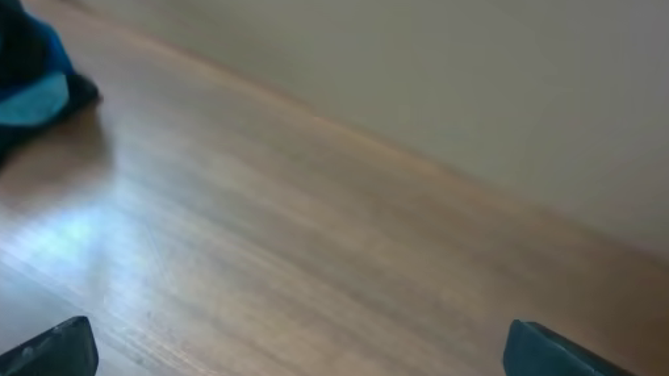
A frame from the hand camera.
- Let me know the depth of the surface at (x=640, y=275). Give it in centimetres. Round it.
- 55 cm
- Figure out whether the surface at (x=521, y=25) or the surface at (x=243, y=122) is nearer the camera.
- The surface at (x=521, y=25)
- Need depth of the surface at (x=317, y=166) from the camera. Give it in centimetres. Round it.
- 57 cm
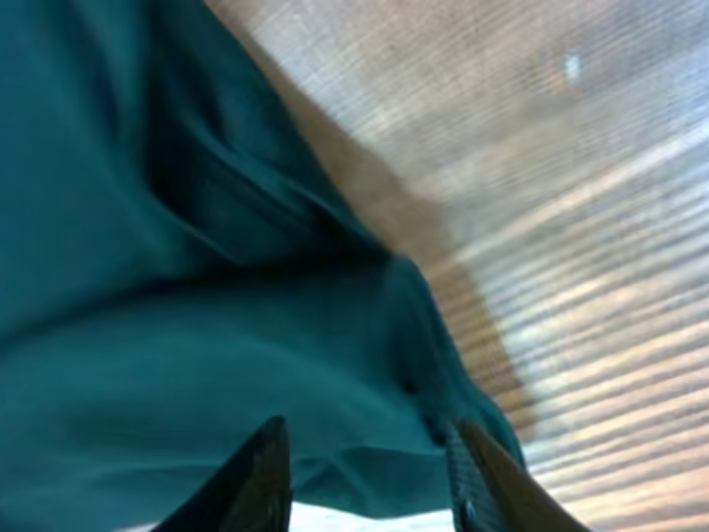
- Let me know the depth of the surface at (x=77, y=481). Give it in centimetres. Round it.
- 21 cm
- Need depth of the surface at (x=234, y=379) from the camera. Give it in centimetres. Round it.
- 16 cm
